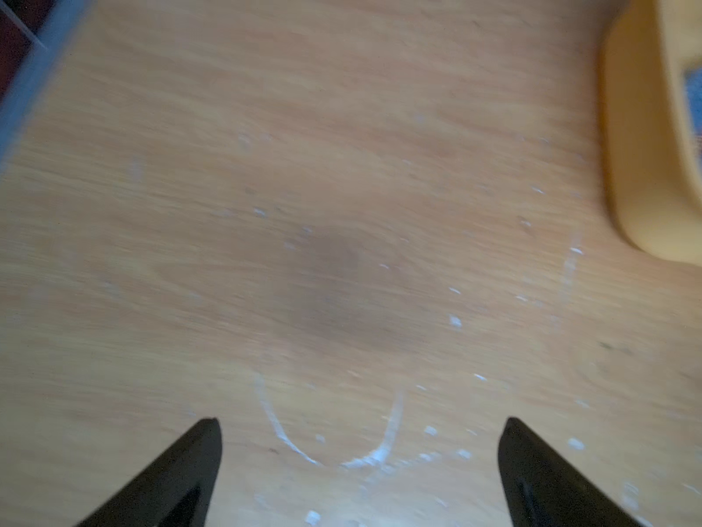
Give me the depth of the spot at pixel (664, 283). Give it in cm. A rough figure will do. roughly 23cm
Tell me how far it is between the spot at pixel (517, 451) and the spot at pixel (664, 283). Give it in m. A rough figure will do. roughly 0.24m
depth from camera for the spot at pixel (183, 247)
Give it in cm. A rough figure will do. roughly 22cm
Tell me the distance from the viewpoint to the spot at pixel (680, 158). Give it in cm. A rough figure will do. roughly 19cm
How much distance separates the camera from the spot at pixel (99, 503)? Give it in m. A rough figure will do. roughly 0.18m
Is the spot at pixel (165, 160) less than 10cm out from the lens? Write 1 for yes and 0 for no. 0
